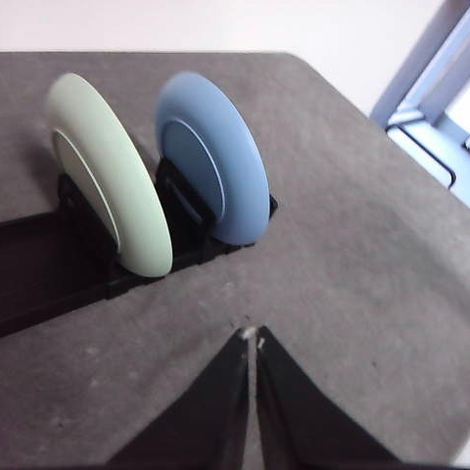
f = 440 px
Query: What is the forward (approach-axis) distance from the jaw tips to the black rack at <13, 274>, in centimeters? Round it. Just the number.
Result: 28
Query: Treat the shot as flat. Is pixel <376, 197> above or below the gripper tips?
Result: above
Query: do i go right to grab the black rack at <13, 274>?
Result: nope
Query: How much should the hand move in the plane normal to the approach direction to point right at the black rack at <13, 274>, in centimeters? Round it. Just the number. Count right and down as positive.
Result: [-23, 11]
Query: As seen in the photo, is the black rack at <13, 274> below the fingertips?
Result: nope
